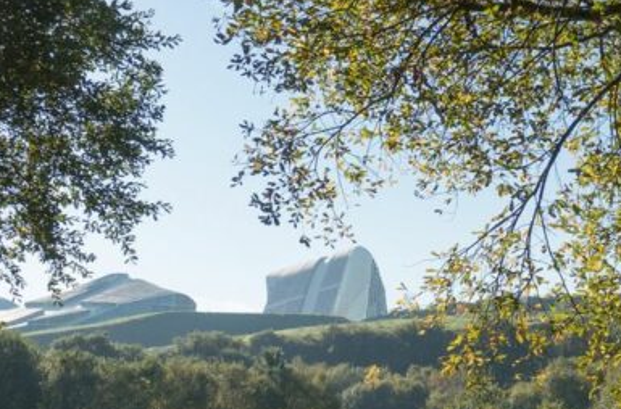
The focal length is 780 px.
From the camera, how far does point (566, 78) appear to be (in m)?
10.0

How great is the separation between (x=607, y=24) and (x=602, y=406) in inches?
2476

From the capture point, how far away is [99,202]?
517 inches

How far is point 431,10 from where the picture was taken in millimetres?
7815

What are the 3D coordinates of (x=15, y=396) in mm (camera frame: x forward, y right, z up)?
(82479, -28656, -18643)

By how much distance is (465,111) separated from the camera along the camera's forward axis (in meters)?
9.28

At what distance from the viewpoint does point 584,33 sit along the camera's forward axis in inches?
338

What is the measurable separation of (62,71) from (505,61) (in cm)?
664

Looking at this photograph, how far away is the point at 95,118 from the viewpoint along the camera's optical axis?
1277 cm

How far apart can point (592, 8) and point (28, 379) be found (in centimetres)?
8525

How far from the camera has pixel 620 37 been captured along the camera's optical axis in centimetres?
946

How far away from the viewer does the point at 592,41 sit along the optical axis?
31.9 ft

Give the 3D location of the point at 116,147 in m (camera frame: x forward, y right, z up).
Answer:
(12.94, -3.07, 0.96)

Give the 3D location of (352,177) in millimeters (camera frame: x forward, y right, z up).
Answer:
(9815, 547, 349)

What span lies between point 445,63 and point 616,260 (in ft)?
13.1

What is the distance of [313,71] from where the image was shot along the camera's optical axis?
9018 mm

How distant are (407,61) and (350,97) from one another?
1.72 meters
